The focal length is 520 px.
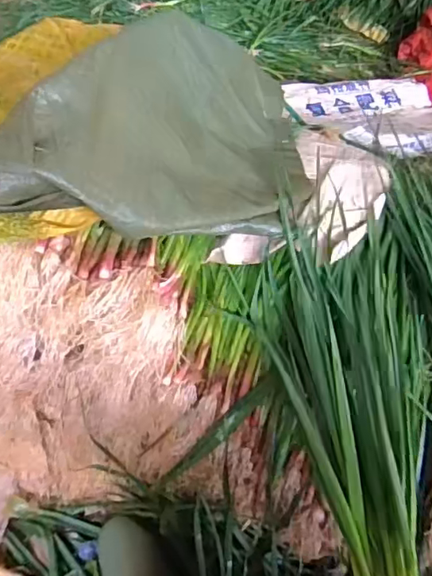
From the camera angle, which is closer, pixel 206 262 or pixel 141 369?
pixel 141 369

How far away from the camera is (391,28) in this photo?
6.029 feet

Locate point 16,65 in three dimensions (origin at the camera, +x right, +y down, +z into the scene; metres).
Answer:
(-0.289, -0.321, 0.734)

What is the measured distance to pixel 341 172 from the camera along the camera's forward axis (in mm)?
743

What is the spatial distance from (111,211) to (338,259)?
0.310m

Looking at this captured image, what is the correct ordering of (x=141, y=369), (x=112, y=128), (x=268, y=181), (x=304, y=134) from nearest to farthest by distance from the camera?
(x=112, y=128)
(x=141, y=369)
(x=268, y=181)
(x=304, y=134)

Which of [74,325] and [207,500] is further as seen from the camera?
[207,500]

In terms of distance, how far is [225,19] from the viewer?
5.685 ft

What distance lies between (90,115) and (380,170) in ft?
1.495

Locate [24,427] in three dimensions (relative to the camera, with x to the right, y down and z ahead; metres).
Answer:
(-0.235, 0.169, 0.674)

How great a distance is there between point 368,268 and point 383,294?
0.040 metres

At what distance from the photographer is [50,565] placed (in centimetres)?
77.9

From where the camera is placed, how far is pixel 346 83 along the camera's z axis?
1.513 metres

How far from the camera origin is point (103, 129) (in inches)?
21.20

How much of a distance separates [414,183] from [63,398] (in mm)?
590

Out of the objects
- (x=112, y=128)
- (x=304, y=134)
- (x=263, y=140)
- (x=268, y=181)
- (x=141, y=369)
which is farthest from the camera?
(x=304, y=134)

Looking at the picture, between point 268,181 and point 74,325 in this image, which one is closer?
point 74,325

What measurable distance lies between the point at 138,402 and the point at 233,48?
540mm

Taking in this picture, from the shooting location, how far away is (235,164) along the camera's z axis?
68.1 centimetres

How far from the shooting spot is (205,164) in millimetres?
644

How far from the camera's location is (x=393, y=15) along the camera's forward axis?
181.4 cm

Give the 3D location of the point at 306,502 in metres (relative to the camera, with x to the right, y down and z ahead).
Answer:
(0.102, 0.240, 0.613)

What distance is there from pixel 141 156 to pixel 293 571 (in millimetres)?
528
